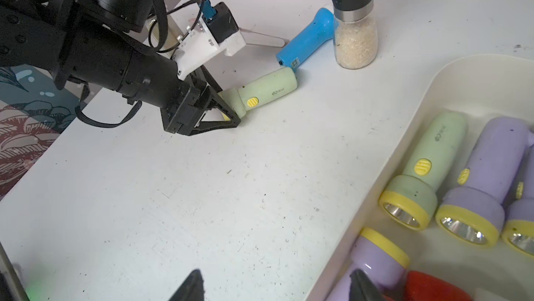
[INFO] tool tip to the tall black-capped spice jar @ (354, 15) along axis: 28.3 cm
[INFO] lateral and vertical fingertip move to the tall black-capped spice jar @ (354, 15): Right 9.5 cm / up 7.8 cm
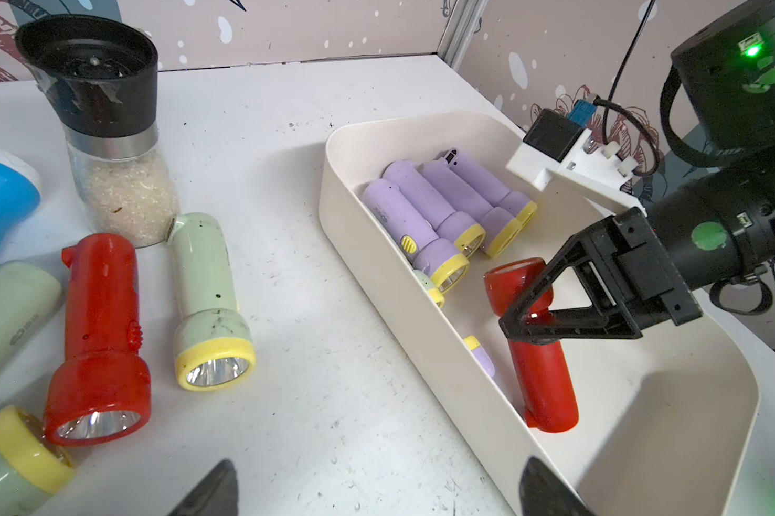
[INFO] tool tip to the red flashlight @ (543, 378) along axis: 13.2 cm
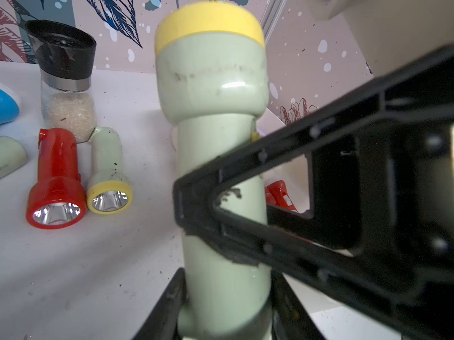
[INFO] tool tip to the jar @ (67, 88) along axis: 18.5 cm
